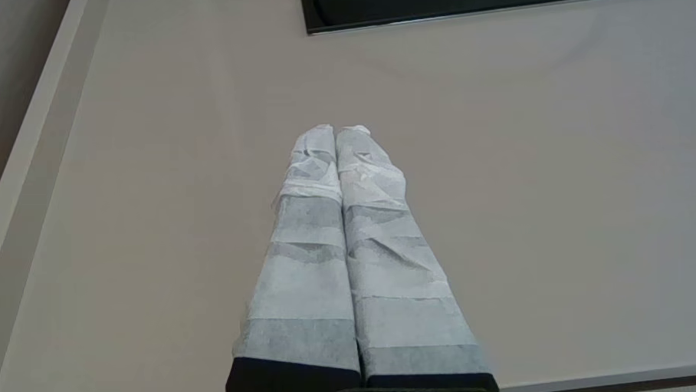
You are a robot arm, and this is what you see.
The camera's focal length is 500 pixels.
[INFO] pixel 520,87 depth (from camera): 34.7 cm
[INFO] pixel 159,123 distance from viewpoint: 33.1 cm
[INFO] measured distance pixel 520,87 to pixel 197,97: 22.3 cm
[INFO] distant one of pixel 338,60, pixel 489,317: Pixel 338,60
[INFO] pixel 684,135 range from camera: 32.0 cm
